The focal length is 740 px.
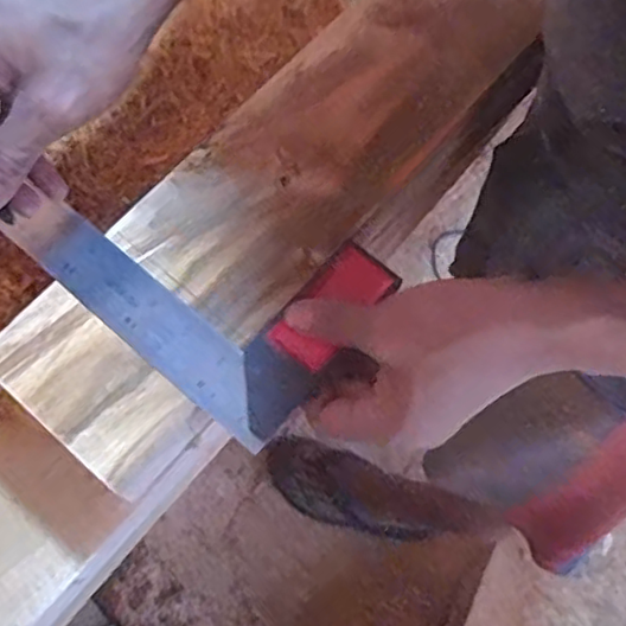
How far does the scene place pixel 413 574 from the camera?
115.8cm

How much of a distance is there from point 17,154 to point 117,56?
2.52 inches

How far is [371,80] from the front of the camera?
468 mm

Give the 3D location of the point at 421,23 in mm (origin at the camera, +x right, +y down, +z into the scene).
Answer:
(73, -195, 486)

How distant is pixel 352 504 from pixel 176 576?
33.8cm

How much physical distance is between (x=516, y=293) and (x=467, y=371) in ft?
0.140

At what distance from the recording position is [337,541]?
1.206 m

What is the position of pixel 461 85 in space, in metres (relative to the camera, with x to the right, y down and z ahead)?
(0.095, -0.145, 0.467)

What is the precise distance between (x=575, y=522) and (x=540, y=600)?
578 mm

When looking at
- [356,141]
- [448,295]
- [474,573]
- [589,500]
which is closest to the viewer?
[448,295]

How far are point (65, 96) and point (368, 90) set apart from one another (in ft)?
0.690

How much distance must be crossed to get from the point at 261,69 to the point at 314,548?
2.761 ft

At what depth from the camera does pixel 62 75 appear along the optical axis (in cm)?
31.6

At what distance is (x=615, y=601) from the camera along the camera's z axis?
119.5cm

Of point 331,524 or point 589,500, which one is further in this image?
point 331,524

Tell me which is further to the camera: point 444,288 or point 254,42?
point 254,42

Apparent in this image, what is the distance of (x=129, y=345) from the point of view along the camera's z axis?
16.01 inches

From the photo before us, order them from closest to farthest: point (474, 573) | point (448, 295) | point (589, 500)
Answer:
1. point (448, 295)
2. point (589, 500)
3. point (474, 573)

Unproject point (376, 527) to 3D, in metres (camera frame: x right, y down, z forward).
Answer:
(0.102, 0.344, 1.221)

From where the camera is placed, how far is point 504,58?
47.6 centimetres

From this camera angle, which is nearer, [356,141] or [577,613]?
[356,141]

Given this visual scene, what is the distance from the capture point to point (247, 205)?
438 mm

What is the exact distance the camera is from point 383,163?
1.474 ft
